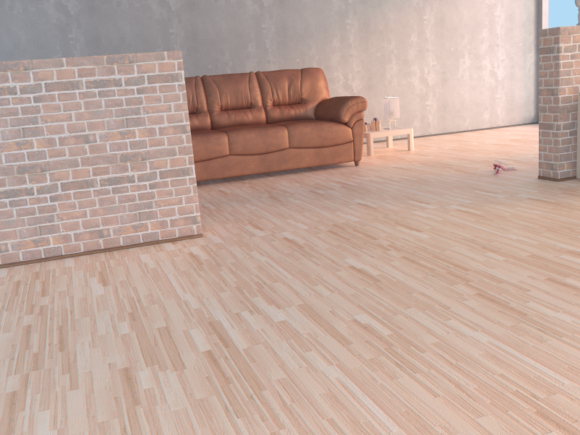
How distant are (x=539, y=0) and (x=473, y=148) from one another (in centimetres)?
306

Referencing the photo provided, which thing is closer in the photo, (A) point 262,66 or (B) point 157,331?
(B) point 157,331

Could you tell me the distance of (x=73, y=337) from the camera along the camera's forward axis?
2334 mm

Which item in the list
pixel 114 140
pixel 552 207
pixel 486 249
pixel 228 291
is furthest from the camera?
pixel 552 207

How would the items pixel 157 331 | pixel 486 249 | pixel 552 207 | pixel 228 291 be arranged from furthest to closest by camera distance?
pixel 552 207 → pixel 486 249 → pixel 228 291 → pixel 157 331

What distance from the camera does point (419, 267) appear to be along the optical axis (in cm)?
283

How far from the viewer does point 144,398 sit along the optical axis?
183cm

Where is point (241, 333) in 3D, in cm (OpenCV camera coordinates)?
(-17, 41, 224)

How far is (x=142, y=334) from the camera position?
2306mm

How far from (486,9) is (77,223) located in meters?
6.60

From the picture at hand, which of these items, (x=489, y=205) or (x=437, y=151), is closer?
(x=489, y=205)

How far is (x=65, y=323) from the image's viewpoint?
2492mm

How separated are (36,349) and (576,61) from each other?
3.90m

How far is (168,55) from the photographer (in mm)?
3510

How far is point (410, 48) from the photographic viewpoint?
7992 millimetres

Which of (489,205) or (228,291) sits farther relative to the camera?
(489,205)

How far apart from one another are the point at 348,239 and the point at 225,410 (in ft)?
5.91

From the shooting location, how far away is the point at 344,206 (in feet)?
14.1

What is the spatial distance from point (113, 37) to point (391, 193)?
3.83m

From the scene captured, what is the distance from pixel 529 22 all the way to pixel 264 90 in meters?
4.21

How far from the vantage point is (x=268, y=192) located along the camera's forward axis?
506cm

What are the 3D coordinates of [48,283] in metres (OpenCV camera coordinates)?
(-1.15, 0.31, 3.05)

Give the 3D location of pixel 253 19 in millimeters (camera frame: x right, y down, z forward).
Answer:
(-413, -2239, 7285)
